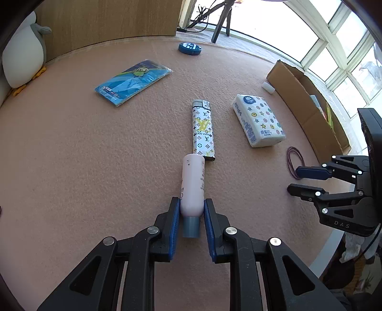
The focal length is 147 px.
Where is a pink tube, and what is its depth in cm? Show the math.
Pixel: (192, 184)
Edges: (180, 195), (204, 196)
Size in the image = √((204 − 180)² + (196 − 195)²) = 24 px
True size ≈ 1.9 cm
Distance = focal length × true size ÷ size in the image = 147 × 1.9 ÷ 24 = 11.6 cm
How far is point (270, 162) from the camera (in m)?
0.180
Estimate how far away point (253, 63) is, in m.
0.324
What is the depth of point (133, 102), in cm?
16.5
